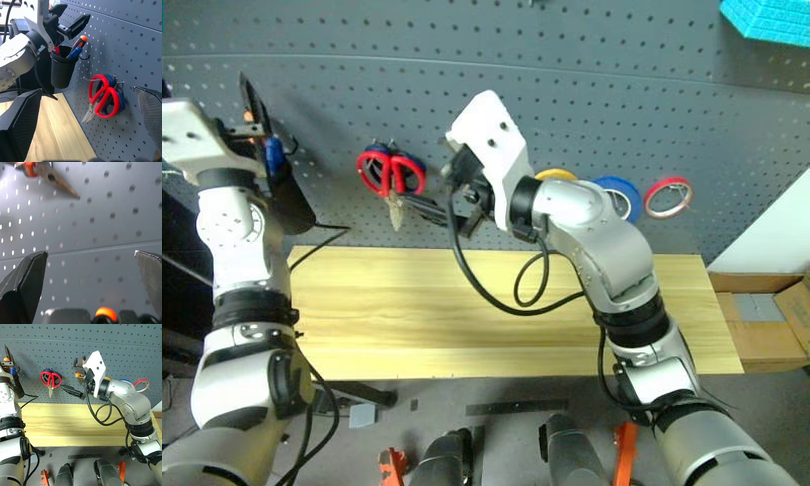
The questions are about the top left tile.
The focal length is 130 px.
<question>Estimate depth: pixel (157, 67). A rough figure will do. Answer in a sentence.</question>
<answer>The estimated depth of pixel (157, 67) from the camera is 0.20 m.</answer>
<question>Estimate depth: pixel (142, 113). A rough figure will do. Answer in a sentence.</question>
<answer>The estimated depth of pixel (142, 113) from the camera is 0.10 m.</answer>
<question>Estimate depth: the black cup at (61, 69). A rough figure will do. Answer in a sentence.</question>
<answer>The estimated depth of the black cup at (61, 69) from the camera is 0.37 m.</answer>
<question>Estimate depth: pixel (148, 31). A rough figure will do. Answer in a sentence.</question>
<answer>The estimated depth of pixel (148, 31) from the camera is 0.21 m.</answer>
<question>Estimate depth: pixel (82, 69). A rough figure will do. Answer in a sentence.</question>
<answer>The estimated depth of pixel (82, 69) from the camera is 0.42 m.</answer>
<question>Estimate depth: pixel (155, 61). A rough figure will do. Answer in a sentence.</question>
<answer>The estimated depth of pixel (155, 61) from the camera is 0.20 m.</answer>
